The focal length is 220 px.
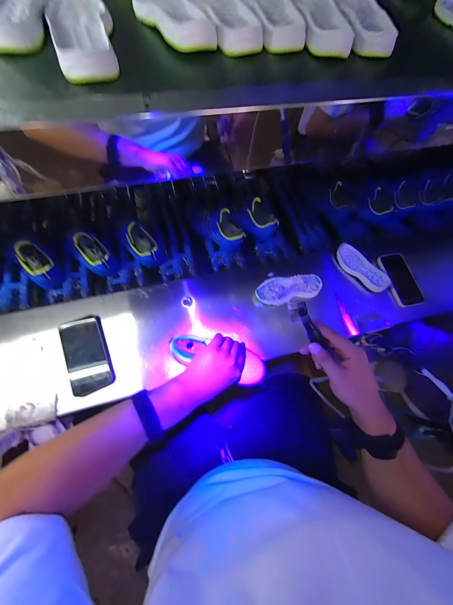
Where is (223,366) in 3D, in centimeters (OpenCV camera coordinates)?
(-0.5, 10.7, 36.6)

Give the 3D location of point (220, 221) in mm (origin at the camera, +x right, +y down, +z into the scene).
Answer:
(-16, -219, 578)

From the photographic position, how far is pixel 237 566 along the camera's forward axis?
239 millimetres

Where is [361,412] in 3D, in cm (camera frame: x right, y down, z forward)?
(20.1, 16.2, 32.2)

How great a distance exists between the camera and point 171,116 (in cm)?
62.4

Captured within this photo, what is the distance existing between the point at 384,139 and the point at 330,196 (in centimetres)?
57.9

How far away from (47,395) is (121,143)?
59.1 centimetres

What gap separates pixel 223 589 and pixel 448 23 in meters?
1.02

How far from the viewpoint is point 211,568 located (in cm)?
23.9

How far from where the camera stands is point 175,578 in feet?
0.75

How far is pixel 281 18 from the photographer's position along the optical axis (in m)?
0.35

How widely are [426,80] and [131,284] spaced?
3.046 feet

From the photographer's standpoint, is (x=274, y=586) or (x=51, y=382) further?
(x=51, y=382)

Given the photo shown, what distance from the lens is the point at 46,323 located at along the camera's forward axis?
49.6 centimetres

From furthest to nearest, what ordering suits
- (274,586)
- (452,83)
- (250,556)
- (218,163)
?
(218,163) > (452,83) > (250,556) > (274,586)

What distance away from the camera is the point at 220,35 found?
0.32m

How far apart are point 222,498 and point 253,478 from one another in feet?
0.20

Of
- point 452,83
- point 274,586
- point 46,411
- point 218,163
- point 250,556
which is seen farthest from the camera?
point 218,163

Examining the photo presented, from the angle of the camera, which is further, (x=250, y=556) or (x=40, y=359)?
(x=40, y=359)

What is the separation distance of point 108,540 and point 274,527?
1.06m

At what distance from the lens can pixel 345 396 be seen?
324 millimetres

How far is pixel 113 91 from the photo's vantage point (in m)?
0.30

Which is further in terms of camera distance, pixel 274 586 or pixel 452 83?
pixel 452 83
